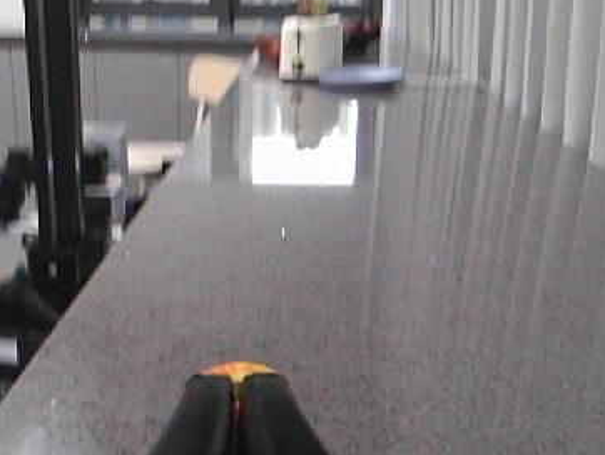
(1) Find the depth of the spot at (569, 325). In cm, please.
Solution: Estimated at 72.7 cm.
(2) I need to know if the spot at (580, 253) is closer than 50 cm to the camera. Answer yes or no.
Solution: No.
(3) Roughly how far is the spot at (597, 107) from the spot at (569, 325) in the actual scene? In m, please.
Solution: I'd say 0.708 m.
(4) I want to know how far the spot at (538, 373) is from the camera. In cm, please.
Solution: Around 63.8 cm.
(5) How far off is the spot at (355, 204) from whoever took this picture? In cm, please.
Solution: It's about 108.3 cm away.
